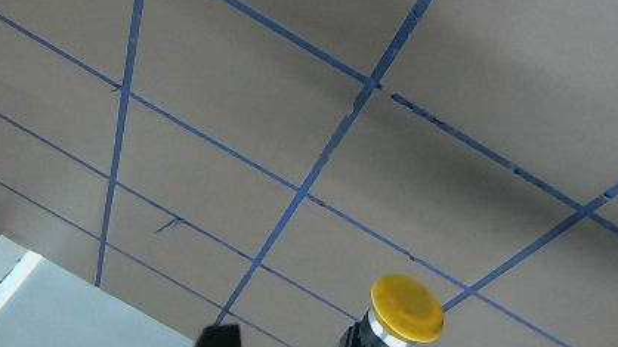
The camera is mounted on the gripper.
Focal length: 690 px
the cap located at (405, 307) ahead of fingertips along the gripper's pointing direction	27 centimetres.
